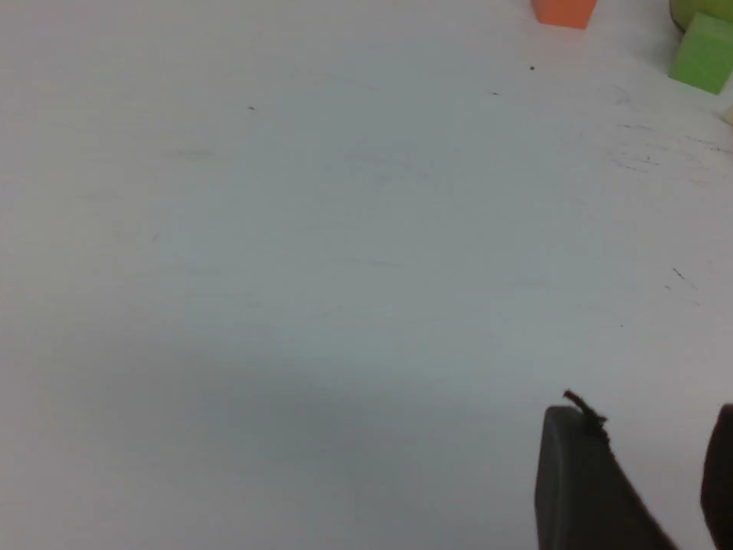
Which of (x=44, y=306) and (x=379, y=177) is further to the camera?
(x=379, y=177)

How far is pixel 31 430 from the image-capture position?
0.216 metres

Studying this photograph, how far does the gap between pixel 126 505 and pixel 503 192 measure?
0.748ft

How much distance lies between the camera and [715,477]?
0.371 feet

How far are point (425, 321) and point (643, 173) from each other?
18.3cm

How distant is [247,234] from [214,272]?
0.027 meters

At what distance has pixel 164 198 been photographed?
0.302 meters

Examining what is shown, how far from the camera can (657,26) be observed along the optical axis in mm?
537

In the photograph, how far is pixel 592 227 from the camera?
338 mm

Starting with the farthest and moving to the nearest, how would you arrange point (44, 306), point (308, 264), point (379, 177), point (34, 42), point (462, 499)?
point (34, 42) > point (379, 177) > point (308, 264) > point (44, 306) > point (462, 499)

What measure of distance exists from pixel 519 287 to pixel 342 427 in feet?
0.357

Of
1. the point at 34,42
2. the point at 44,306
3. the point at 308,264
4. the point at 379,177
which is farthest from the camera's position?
the point at 34,42

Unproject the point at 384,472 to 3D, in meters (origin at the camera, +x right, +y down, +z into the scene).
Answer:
(0.006, 0.065, 0.225)

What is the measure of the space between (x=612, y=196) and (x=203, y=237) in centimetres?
21.1

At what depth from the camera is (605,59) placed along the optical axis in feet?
1.567

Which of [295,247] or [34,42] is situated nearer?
[295,247]

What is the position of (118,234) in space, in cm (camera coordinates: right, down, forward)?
(-10.0, -1.7, 28.3)

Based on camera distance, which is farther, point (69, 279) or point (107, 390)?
point (69, 279)

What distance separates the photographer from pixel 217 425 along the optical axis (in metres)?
0.227

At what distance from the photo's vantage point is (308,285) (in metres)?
0.279

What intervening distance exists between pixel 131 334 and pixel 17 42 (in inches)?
8.42

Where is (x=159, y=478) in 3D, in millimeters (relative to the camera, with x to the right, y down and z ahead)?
(-63, 62, 211)

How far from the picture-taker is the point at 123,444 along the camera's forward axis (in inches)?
8.56
